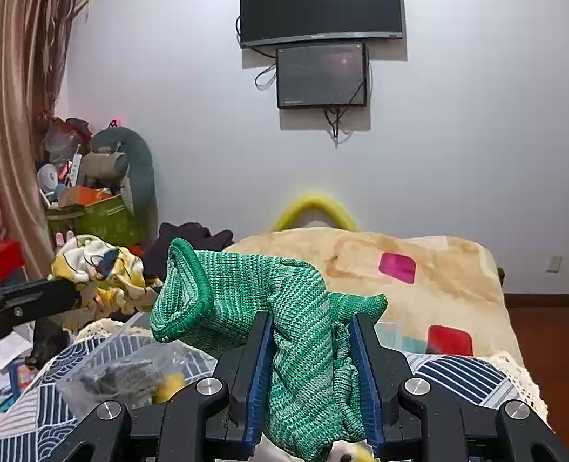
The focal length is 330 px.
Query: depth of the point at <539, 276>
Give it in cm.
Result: ~137.1 centimetres.
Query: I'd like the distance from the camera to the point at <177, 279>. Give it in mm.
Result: ~131 millimetres.
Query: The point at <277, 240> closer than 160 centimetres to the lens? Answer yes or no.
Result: Yes.
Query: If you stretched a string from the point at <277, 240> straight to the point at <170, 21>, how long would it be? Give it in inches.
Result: ~57.5 inches.
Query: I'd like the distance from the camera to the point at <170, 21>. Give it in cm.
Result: ~148.3 centimetres.
